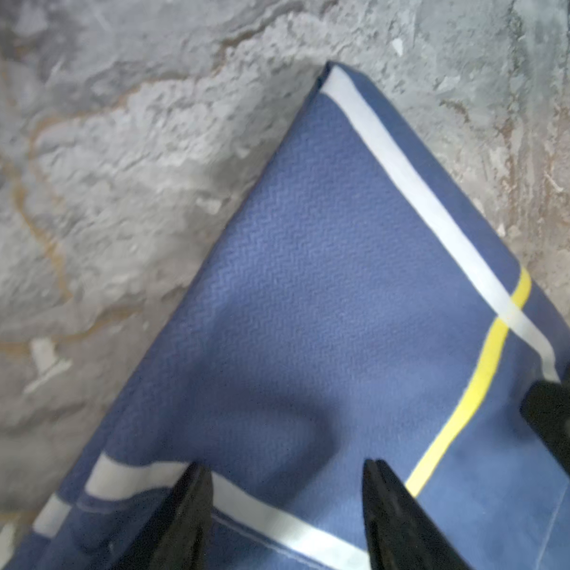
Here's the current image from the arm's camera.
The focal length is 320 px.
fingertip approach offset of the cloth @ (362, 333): 2.6 centimetres
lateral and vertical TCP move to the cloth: 2.5 centimetres right, 2.8 centimetres up
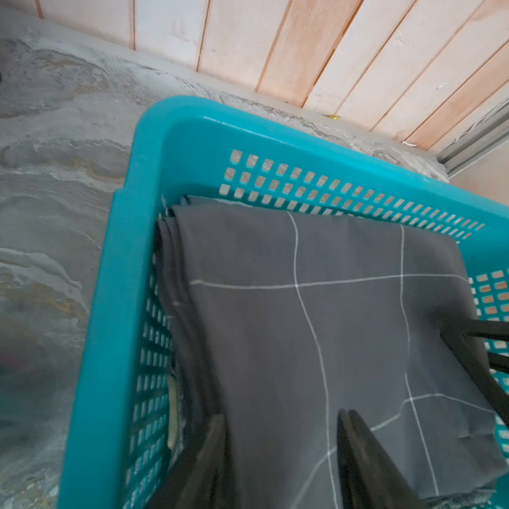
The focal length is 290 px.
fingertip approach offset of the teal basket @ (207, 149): 11.3 centimetres
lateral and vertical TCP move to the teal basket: 4.3 centimetres left, 6.6 centimetres up
